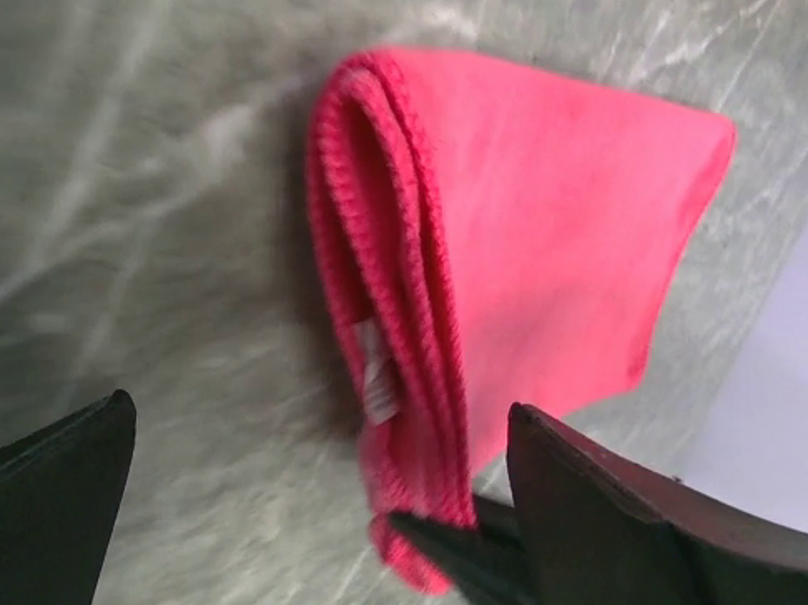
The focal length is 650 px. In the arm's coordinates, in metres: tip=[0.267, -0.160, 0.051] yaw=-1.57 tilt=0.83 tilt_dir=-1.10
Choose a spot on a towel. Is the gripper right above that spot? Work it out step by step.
Towel: at (506, 208)
Going straight down, the gripper lands at: (216, 346)
Offset right in the image ≈ 0.105 m
Offset up in the image ≈ 0.017 m
Image right, in the arm's axes = (cos(yaw), sin(yaw)) = (cos(-1.57), sin(-1.57)) = (0.001, -1.000)
Image up, in the arm's axes = (-sin(yaw), cos(yaw)) = (1.000, 0.001)
Move = offset right × image right + offset up × image up = 0.105 × (0.001, -1.000) + 0.017 × (1.000, 0.001) = (0.017, -0.105) m
Target = tip + move = (0.267, -0.160) + (0.017, -0.105) = (0.284, -0.265) m
Length of the move = √(0.017² + (-0.105)²) = 0.106 m
Lined up (within 0.02 m)? 0.106 ≥ 0.02, so no
